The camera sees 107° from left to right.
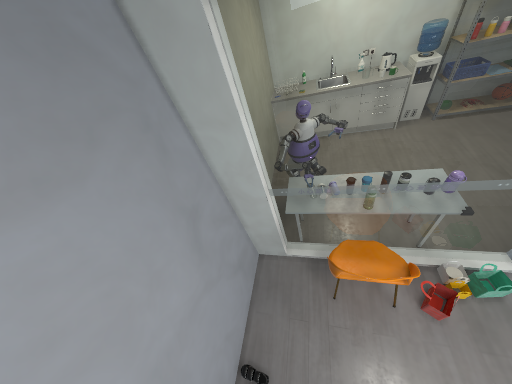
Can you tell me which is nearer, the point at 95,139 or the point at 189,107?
the point at 95,139

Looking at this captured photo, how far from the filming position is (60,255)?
1.902 ft

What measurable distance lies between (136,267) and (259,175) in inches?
35.10

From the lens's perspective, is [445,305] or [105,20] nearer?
[105,20]

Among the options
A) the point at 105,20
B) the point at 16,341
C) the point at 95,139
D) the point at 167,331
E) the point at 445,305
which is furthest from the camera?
the point at 445,305

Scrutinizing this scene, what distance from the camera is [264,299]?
2.058m

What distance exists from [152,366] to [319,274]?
5.565 ft

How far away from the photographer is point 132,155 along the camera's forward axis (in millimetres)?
817

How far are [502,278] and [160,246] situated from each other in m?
2.653

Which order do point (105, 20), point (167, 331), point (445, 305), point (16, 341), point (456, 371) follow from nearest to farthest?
1. point (16, 341)
2. point (105, 20)
3. point (167, 331)
4. point (456, 371)
5. point (445, 305)

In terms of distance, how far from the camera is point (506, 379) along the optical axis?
1.315 meters

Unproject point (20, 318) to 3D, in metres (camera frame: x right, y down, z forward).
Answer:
(-0.626, 0.336, 0.499)

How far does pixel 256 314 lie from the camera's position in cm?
198.1

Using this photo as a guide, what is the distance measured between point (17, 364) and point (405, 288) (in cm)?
248.7

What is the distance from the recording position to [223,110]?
1039 millimetres

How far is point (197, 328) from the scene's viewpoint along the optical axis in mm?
1196

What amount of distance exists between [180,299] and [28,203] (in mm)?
817

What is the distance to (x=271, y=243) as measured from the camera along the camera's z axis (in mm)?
2140

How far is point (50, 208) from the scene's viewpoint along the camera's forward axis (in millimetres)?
562

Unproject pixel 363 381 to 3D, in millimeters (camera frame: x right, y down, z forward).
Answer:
(847, 1493, 1479)

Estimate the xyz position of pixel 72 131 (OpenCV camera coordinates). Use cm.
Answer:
(-60.5, -19.9, 61.9)

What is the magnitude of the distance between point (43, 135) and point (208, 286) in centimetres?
117.5

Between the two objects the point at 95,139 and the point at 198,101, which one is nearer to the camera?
the point at 95,139
